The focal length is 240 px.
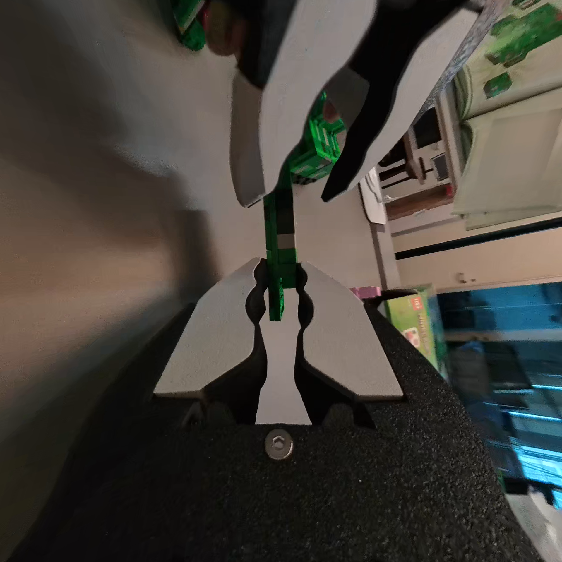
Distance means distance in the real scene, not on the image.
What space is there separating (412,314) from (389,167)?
3.61 metres

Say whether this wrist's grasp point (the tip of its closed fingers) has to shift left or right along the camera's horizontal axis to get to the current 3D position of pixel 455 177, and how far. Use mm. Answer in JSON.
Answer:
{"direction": "right", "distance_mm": 324}

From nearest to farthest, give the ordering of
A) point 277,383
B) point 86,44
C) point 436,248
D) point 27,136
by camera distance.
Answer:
point 27,136, point 86,44, point 277,383, point 436,248

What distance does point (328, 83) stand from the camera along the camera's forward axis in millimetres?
132

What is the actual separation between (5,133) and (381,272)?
0.52 meters

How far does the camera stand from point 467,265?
3.16m

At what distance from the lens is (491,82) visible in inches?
13.96

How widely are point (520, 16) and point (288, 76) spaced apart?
0.55 metres

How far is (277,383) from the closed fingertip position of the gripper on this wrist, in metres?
0.10

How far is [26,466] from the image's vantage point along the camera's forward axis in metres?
0.08

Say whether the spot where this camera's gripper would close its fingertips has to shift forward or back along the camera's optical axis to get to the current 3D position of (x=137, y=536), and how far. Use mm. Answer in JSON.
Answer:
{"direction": "back", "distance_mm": 105}

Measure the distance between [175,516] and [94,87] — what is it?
0.18m

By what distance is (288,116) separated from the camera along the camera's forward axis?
0.08 meters

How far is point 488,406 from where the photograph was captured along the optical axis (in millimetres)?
2937

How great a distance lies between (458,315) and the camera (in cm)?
338.2

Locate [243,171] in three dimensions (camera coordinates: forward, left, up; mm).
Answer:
(100, 16, 46)

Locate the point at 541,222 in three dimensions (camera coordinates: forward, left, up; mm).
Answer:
(1164, -1287, 288)

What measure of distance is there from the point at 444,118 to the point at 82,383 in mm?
592

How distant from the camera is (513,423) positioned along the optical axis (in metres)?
4.38

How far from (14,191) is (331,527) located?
14.4cm

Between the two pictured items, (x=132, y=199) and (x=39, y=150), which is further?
(x=132, y=199)

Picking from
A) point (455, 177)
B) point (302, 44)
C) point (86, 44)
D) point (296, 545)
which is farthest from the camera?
point (455, 177)

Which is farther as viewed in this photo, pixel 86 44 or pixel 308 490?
pixel 86 44

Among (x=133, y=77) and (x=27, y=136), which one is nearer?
(x=27, y=136)

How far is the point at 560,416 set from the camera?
417.9 centimetres

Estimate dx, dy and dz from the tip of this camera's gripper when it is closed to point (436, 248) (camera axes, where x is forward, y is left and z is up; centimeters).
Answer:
(128.2, -93.8, 18.8)

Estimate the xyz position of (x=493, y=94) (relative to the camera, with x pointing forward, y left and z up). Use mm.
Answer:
(364, -329, 288)
